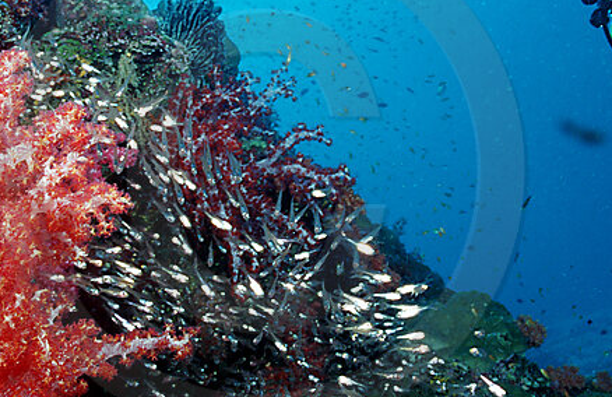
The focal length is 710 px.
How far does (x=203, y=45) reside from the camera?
6688 millimetres

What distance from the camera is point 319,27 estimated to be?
9972 mm

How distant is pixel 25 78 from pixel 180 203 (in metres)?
1.74

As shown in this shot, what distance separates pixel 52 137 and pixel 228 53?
6.72m

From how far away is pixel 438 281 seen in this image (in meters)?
9.14

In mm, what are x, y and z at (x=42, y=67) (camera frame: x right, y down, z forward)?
(-1756, -871, 4559)

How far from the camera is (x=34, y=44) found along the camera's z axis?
5.22m

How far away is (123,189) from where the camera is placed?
4.74 m

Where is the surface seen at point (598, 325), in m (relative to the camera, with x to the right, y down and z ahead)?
(19.16, 8.20, 48.94)

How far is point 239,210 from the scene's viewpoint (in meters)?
4.71

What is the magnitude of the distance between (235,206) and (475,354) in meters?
3.43

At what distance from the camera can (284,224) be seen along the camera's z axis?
489 centimetres

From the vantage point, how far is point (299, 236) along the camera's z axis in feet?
16.1

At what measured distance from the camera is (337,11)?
70889 millimetres

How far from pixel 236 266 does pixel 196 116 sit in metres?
1.25

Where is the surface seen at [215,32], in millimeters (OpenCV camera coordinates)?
(-979, -1778, 7430)

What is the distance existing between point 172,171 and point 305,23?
20.4 feet

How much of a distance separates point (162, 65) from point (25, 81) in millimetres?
2953
